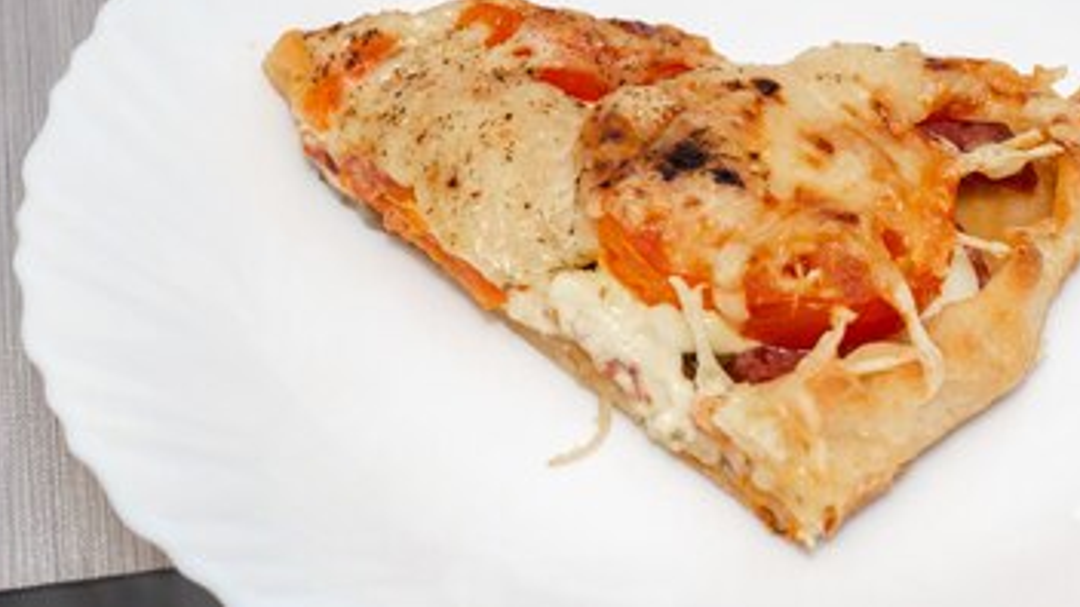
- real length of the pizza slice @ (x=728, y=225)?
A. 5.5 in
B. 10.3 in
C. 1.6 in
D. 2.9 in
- A
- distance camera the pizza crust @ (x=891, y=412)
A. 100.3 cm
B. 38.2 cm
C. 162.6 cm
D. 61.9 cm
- D
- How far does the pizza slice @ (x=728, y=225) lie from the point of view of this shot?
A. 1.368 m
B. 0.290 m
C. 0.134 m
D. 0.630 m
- D
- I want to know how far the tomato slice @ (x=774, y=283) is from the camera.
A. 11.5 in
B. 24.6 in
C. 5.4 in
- B
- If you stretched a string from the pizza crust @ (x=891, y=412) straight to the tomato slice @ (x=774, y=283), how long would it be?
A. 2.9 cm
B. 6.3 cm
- A
